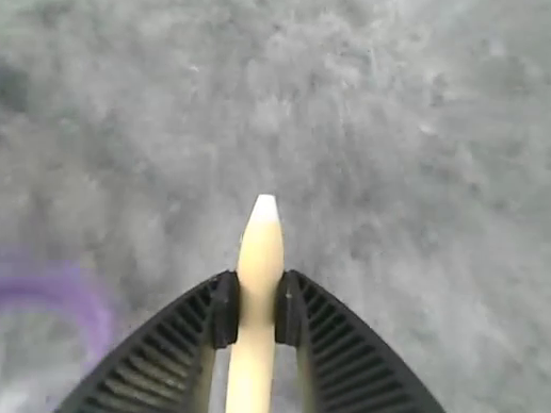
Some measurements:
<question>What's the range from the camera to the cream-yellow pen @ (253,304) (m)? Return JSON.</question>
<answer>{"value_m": 0.123}</answer>
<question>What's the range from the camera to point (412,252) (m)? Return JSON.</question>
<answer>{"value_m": 0.158}</answer>
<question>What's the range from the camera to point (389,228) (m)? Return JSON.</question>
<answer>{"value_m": 0.158}</answer>
